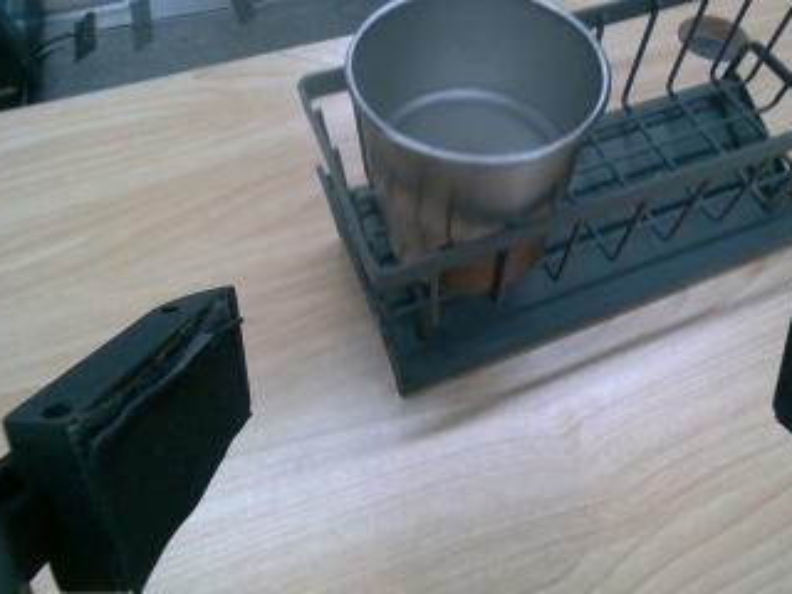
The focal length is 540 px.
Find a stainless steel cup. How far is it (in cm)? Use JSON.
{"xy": [478, 73], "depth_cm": 20.2}
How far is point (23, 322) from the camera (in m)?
0.258
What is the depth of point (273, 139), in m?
0.317
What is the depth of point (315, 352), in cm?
25.4
